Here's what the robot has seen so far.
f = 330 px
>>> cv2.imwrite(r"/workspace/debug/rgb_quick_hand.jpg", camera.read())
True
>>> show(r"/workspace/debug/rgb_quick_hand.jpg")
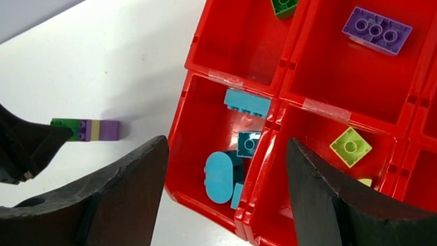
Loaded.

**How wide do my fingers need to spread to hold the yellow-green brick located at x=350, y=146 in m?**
0.031 m

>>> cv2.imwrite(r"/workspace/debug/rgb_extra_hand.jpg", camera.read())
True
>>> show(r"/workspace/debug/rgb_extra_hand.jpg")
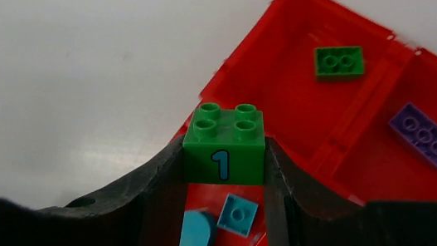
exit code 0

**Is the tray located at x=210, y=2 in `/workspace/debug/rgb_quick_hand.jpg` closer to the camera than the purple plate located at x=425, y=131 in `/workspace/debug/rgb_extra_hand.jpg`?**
no

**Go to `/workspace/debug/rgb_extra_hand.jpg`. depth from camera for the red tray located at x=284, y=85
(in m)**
0.359 m

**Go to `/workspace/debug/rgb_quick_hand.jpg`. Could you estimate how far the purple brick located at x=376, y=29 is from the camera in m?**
0.348 m

